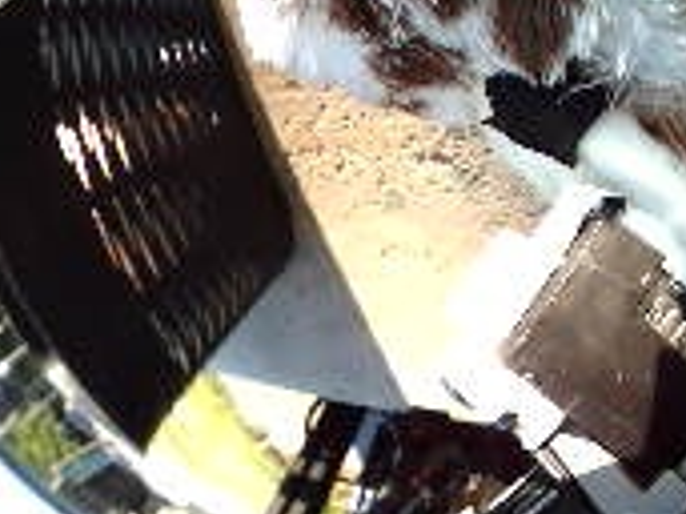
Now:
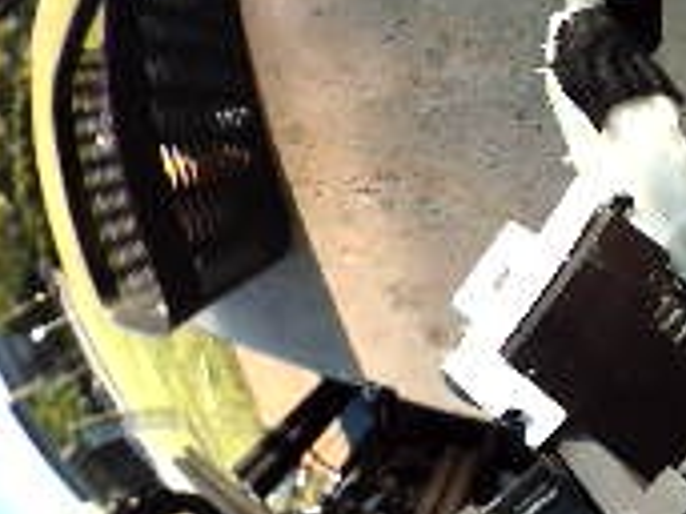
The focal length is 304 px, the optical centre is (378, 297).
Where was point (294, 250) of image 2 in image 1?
[304, 256]
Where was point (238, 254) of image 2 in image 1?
[230, 289]
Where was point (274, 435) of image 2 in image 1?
[295, 477]
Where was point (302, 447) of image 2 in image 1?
[330, 482]
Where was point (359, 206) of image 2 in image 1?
[416, 186]
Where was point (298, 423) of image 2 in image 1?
[319, 456]
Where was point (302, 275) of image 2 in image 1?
[320, 289]
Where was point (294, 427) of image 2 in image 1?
[316, 462]
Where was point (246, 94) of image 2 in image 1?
[207, 22]
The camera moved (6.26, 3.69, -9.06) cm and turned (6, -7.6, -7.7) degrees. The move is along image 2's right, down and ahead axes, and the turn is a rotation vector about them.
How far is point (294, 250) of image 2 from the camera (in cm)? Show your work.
In image 1: (304, 256)
Lens distortion: small
With the camera's turn undone = (304, 256) rotated by (-6, 7.6, 7.7) degrees = (350, 282)
Parallax in x = 350 - 294 = 56 px
Pixels from centre = 350 - 378 = -28 px
Depth = (focal length × move right - pixels from centre × move ahead) / parallax = (304 × 6.26 - (-28) × (-9.06)) / 56 = (1903.04 - 253.68) / 56 = 1649.36 / 56 = 29.5 cm
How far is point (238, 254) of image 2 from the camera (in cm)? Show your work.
In image 1: (230, 289)
Lens distortion: too large to triangulate
Depth ≈ 23.1 cm
